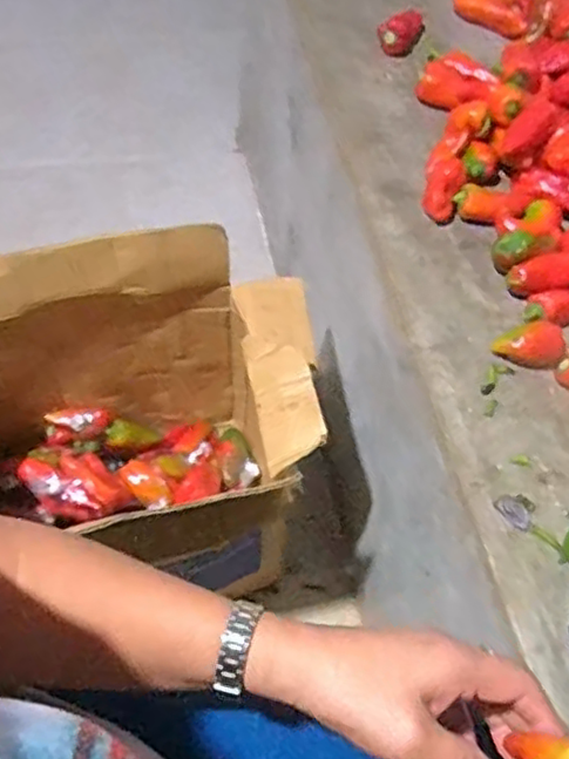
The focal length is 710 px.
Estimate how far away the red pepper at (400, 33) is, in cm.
87.3
